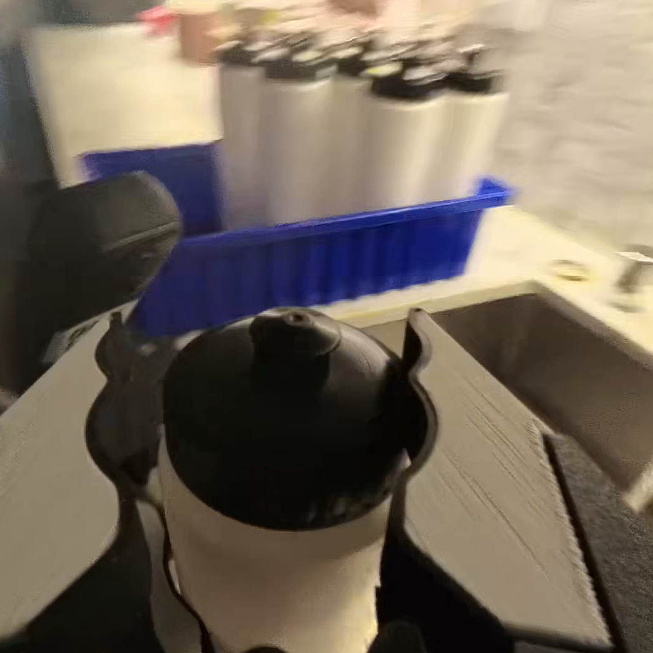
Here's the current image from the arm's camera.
The surface at (87, 66) is more remote from the camera than the surface at (527, 570) by 1492 millimetres.
The surface at (245, 458) lies at a distance from the surface at (87, 66) of about 1829 millimetres.
The camera is separated from the surface at (574, 385) by 619 millimetres.
The camera is separated from the surface at (245, 458) by 104 millimetres.
